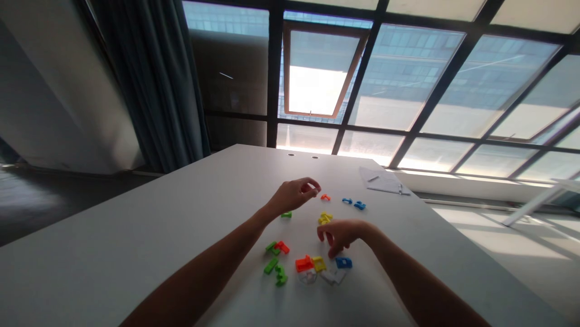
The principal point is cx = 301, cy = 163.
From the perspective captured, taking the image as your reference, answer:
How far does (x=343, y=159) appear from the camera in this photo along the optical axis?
109.1 centimetres

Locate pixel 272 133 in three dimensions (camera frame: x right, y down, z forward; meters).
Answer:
(-0.349, -0.474, 1.696)

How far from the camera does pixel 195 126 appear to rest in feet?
5.148

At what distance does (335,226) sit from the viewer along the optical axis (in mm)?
360

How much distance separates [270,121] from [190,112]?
31.88 inches

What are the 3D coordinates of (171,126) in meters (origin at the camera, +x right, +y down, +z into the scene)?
(-1.326, -0.500, 1.437)

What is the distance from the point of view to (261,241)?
1.286 feet

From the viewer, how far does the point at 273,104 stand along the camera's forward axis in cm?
153.5

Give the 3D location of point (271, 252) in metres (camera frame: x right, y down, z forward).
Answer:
(-0.076, 0.299, 0.358)

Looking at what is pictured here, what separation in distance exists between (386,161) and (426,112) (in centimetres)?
82.5

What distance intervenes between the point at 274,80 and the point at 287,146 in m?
0.912

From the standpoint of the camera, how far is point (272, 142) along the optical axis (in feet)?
5.759

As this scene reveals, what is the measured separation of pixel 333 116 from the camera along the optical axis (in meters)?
2.000

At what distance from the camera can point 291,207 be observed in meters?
0.298

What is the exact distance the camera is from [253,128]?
171.2 cm

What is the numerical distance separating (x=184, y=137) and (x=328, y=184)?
171.5 cm
